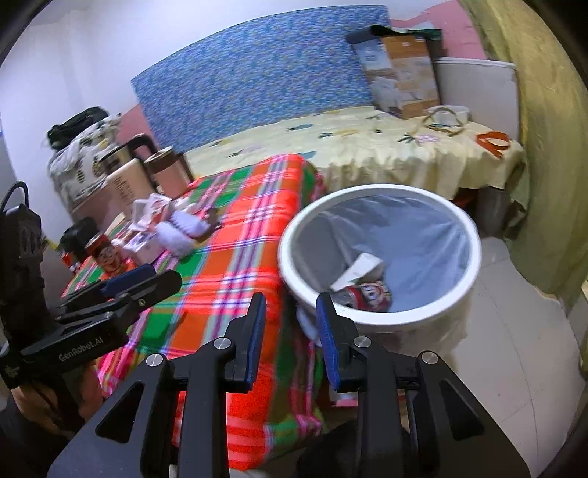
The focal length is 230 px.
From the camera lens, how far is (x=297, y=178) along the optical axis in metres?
0.45

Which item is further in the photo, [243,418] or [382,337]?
[382,337]

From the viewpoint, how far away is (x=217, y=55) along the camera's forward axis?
108.0cm

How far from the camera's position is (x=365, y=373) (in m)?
0.06

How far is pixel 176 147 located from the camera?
4.907 feet

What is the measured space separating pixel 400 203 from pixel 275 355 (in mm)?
278

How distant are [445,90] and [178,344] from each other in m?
1.56

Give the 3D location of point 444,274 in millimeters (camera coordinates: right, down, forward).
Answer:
(210, 39, 249)

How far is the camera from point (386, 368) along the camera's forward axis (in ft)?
0.20

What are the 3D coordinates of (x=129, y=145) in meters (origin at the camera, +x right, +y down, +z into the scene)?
(-0.462, -0.292, 0.501)

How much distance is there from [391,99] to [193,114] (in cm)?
132.3

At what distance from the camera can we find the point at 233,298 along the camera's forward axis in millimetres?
232

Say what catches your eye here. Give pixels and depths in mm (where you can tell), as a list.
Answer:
- red cup [368, 294]: 307 mm
- pale tiled floor [515, 331]
- bin [368, 191]: 333 mm
- white carton [358, 268]: 351 mm

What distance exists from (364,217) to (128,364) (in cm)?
39.2

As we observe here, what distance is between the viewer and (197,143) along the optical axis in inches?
58.57

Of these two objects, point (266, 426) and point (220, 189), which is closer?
point (266, 426)

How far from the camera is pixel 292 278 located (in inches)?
8.97
